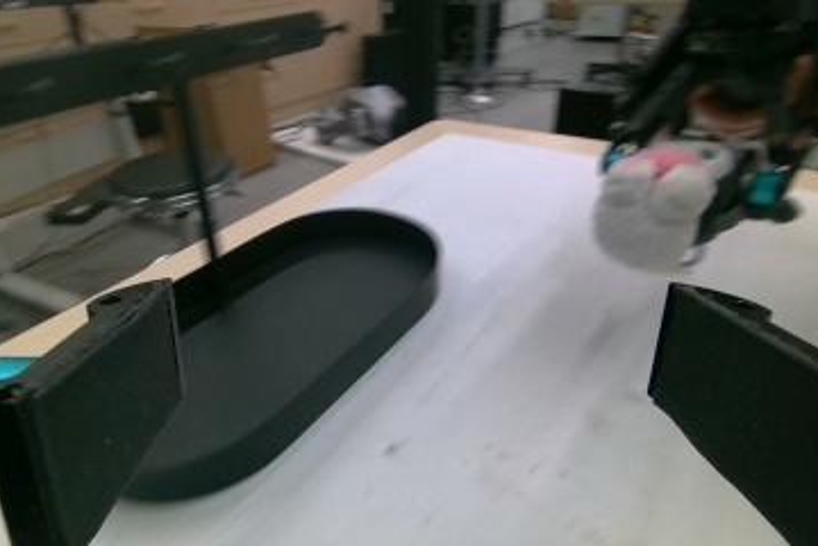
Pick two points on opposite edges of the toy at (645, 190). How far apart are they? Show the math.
Real size ≈ 4.5 cm
Endpoints: (605, 172), (701, 217)
Size in the image = √((701 − 605)² + (217 − 172)²) = 106 px
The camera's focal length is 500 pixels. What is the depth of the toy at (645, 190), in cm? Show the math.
Distance from the camera = focal length × real size ÷ size in the image = 500 × 4.5 ÷ 106 = 21.2 cm
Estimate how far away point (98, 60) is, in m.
0.250
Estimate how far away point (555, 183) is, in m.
0.545
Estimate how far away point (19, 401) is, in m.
0.052
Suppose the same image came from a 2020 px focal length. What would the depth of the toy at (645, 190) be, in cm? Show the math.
Distance from the camera = focal length × real size ÷ size in the image = 2020 × 4.5 ÷ 106 = 85.8 cm
